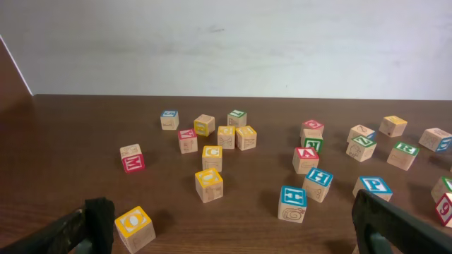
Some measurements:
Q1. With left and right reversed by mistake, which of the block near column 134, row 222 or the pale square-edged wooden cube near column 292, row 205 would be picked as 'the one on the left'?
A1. the pale square-edged wooden cube

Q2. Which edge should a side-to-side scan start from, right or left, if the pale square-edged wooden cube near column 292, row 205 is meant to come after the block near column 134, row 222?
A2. left

